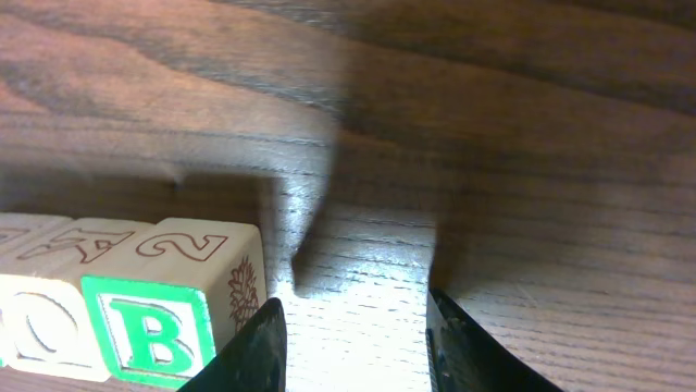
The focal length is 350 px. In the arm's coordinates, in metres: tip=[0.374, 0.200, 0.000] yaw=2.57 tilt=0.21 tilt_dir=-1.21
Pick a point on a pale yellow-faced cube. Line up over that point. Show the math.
Pale yellow-faced cube: pixel (47, 326)
Spot straight below the gripper: (348, 304)
Error right in the picture ≈ -0.067 m
Error up in the picture ≈ 0.007 m (as if seen from straight overhead; perspective puts the point's pixel below the landing spot)
Picture right, in the arm's axes = (cos(yaw), sin(yaw)) = (cos(2.57), sin(2.57)) = (-0.841, 0.541)
Picture up, in the arm's axes = (-sin(yaw), cos(yaw)) = (-0.541, -0.841)
Move = error right × picture right + error up × picture up = -0.067 × (-0.841, 0.541) + 0.007 × (-0.541, -0.841) = (0.053, -0.042) m
Goal = tip + move = (0.374, 0.200) + (0.053, -0.042) = (0.427, 0.158) m
Distance to move = √(0.053² + (-0.042)²) = 0.068 m
Lined up to begin with (within 0.02 m)? 0.068 ≥ 0.02, so no
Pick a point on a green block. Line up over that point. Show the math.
Green block: pixel (150, 319)
Spot straight below the gripper: (348, 304)
Error right in the picture ≈ -0.039 m
Error up in the picture ≈ 0.012 m (as if seen from straight overhead; perspective puts the point's pixel below the landing spot)
Picture right, in the arm's axes = (cos(yaw), sin(yaw)) = (cos(2.57), sin(2.57)) = (-0.841, 0.541)
Picture up, in the arm's axes = (-sin(yaw), cos(yaw)) = (-0.541, -0.841)
Move = error right × picture right + error up × picture up = -0.039 × (-0.841, 0.541) + 0.012 × (-0.541, -0.841) = (0.026, -0.031) m
Goal = tip + move = (0.374, 0.200) + (0.026, -0.031) = (0.400, 0.169) m
Distance to move = √(0.026² + (-0.031)²) = 0.040 m
Lined up to begin with (within 0.02 m)? 0.040 ≥ 0.02, so no
